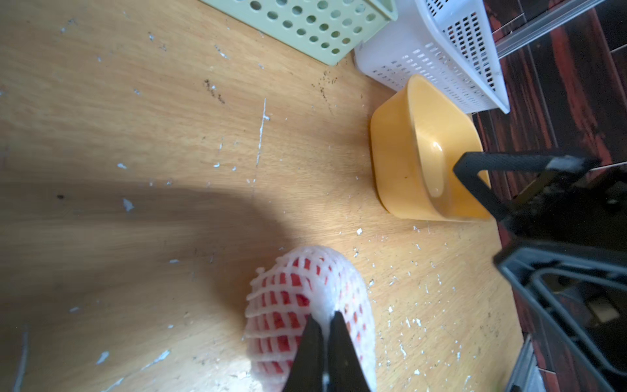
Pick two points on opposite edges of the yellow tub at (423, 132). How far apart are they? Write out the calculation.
Actual size ~ 15.5 cm
Edges: (418, 75), (435, 219)
Size in the image = sqrt((435 - 418)**2 + (219 - 75)**2) = 145 px
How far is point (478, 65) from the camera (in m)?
0.42
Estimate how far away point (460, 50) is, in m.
0.45
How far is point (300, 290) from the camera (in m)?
0.10
